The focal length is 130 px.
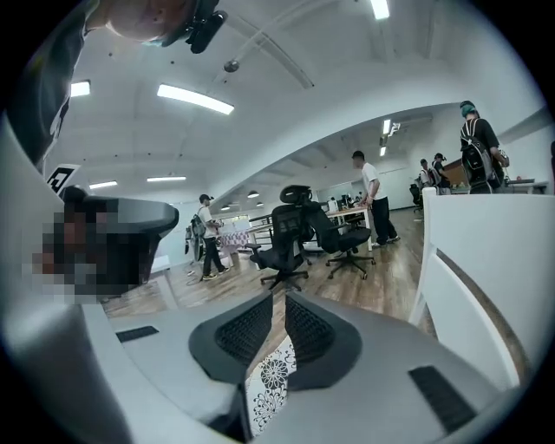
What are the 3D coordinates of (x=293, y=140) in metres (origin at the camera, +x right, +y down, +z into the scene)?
(0.325, -1.747, 2.435)

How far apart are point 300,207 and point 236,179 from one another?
3.205 m

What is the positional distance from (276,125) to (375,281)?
3.422 m

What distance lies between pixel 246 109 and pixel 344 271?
3.826 metres

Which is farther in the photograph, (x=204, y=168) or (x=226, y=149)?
(x=204, y=168)

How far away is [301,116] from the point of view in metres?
2.199

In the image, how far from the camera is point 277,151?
272.6 centimetres

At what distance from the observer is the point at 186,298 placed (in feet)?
4.929

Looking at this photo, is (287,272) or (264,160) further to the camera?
(264,160)

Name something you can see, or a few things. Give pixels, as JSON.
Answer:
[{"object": "cushion", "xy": [270, 386]}]

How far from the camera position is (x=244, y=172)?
3502mm

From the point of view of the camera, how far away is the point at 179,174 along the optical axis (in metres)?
4.394

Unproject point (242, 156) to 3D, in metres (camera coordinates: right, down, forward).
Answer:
(-1.032, -1.968, 3.445)

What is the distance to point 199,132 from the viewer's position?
2.752 meters

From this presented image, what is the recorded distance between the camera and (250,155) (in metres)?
3.254

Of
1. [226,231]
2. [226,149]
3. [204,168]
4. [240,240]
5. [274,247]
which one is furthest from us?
[204,168]

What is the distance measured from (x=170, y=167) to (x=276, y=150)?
405.5 cm

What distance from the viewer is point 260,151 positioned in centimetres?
301.7
